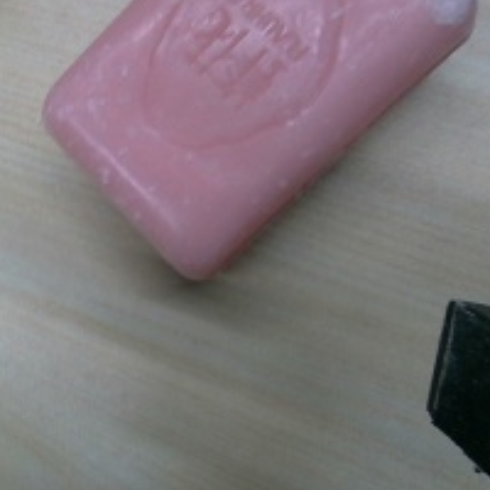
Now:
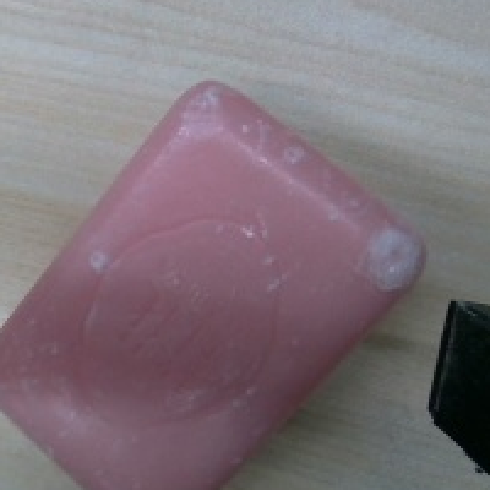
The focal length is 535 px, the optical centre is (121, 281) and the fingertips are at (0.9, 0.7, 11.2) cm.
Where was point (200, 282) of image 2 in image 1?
[269, 10]
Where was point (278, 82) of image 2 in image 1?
out of view
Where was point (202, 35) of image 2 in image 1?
out of view
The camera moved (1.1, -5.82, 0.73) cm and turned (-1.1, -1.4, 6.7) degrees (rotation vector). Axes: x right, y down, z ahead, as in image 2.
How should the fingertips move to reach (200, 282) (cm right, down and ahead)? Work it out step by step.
In image 1: (269, 10)
Lens distortion: small
With the camera's turn undone = (269, 10) rotated by (1.1, 1.4, -6.7) degrees = (251, -21)
Parallax in y = -21 - 282 = -303 px
Pixels from centre = -21 - 281 = -302 px
Depth = (focal length * move down - pixels from centre * move ahead) / parallax = (535 * (-5.82) - (-302) * 0.73) / (-303) = (-3113.7 - (-220.46)) / (-303) = -2893.24 / (-303) = 9.5 cm
Right of the camera = (x - centre x) * depth / focal length = (200 - 121) * 9.5 / 535 = 1.4 cm
Down from the camera = (y - centre y) * depth / focal length = (282 - 281) * 9.5 / 535 = 0.0 cm
From the fingertips = (right, down, depth) - fingertips = (1.4, 0.0, 9.5) - (0.9, 0.7, 11.2) = (0.5, -0.7, -1.7) cm
If I closed now, would that point be between the fingertips? maybe
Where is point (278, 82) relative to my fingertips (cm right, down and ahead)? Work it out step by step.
In image 1: out of view, so can't triangulate
Estimated depth ≈ 11.8 cm
Right of the camera = (x - centre x) * depth / focal length = (278 - 121) * 11.8 / 535 = 3.5 cm
Down from the camera = (y - centre y) * depth / focal length = (82 - 281) * 11.8 / 535 = -4.4 cm
From the fingertips = (right, down, depth) - fingertips = (3.5, -4.4, 11.8) - (0.9, 0.7, 11.2) = (2.6, -5.1, 0.6) cm
If I closed now, would that point be between the fingertips? no
